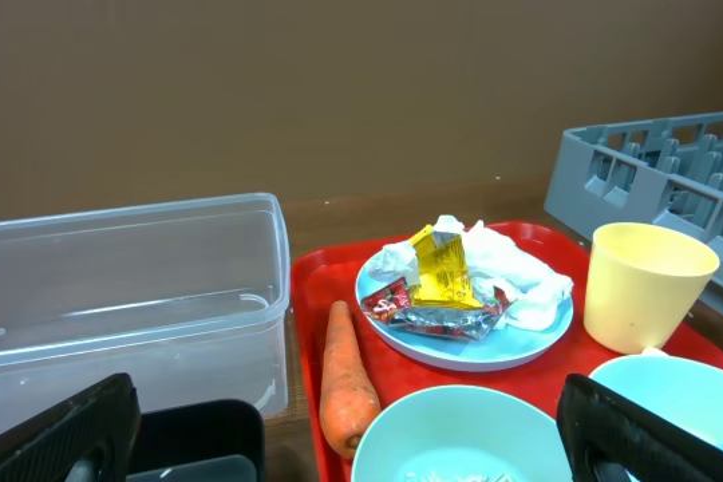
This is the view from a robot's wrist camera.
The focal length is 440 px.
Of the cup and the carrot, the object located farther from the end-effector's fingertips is the cup.
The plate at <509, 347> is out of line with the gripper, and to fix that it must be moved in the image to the left.
